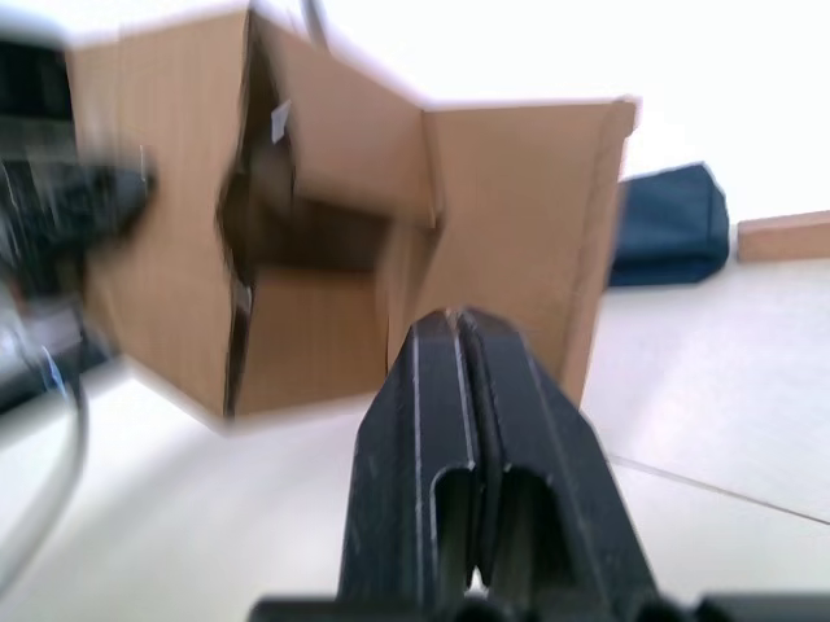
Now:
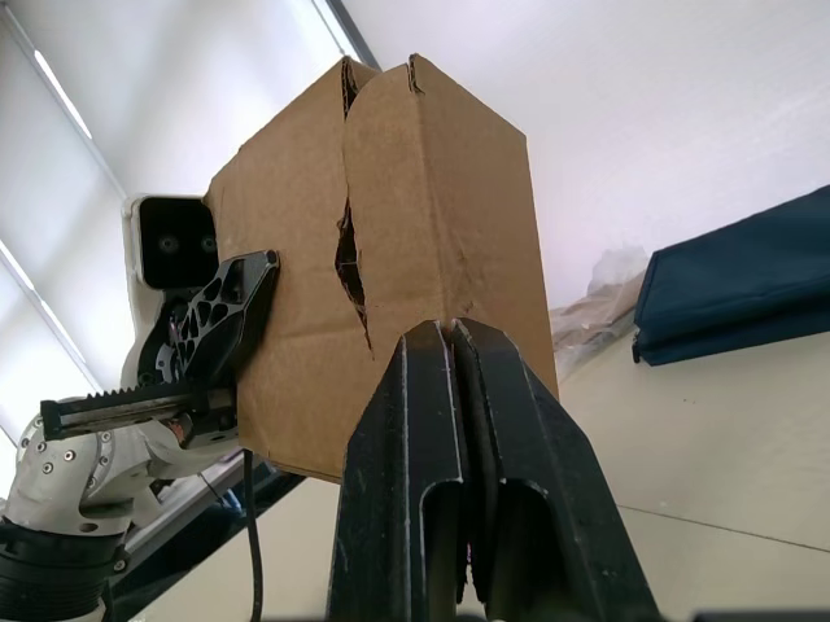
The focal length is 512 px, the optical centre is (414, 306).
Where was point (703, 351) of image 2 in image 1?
hidden
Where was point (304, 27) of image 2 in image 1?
out of view
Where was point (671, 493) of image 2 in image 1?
hidden
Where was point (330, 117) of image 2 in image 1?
moved
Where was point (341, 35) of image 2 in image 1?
out of view
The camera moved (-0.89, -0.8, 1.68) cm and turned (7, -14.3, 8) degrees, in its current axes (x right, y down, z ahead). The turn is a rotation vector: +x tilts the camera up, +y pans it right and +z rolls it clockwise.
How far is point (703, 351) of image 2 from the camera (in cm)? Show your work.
Match in image 1: hidden, so can't triangulate
Depth ≈ 47.7 cm
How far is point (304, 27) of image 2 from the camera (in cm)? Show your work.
Match in image 1: out of view, so can't triangulate
Depth ≈ 102.6 cm
